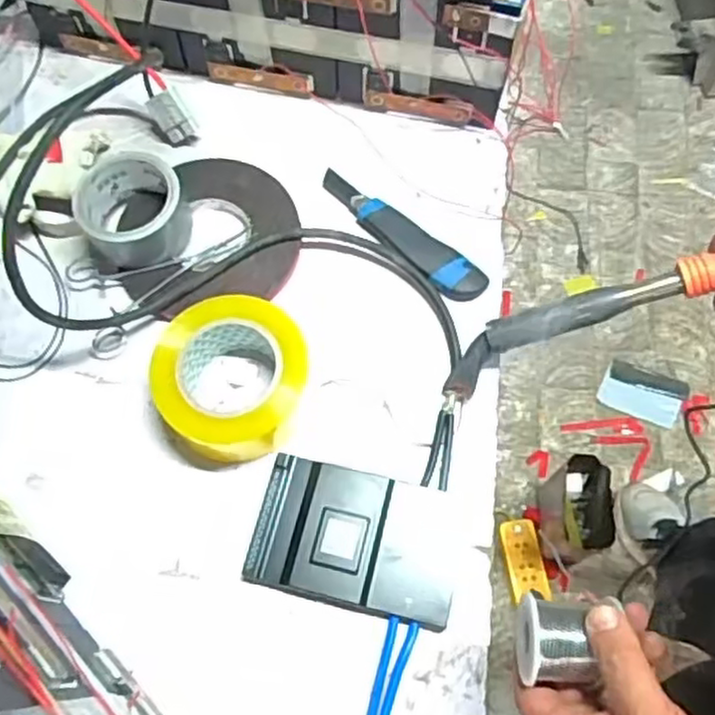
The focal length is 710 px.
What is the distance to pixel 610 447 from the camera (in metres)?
1.332

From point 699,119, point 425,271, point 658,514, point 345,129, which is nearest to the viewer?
point 425,271

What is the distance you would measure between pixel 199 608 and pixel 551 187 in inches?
50.86

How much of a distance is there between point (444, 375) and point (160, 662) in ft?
1.055

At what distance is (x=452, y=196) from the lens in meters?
0.692

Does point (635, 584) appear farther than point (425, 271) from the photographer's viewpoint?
Yes

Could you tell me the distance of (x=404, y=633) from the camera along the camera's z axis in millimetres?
542

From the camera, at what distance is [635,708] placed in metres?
0.373

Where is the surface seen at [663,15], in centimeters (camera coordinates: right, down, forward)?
(75.1, -83.7, 174.5)

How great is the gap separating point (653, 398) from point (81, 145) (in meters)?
1.110

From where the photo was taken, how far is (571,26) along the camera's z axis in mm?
1727

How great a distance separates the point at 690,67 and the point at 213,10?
1.333 metres

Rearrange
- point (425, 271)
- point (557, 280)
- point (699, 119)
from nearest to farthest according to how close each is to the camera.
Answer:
point (425, 271), point (557, 280), point (699, 119)

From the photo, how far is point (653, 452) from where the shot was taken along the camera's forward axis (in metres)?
1.320

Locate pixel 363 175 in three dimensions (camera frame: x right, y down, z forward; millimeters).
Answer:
(6, -177, 693)

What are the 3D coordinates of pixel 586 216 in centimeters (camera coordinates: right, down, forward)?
(50.0, -30.6, 155.0)

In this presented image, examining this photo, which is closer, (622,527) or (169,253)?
(169,253)

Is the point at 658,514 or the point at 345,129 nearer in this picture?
the point at 345,129

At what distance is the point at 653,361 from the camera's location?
139.8 cm

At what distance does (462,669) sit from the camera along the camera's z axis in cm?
53.4

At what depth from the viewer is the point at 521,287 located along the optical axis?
1.479 metres

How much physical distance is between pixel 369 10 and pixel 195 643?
0.544 m

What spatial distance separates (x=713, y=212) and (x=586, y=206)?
25.9 cm
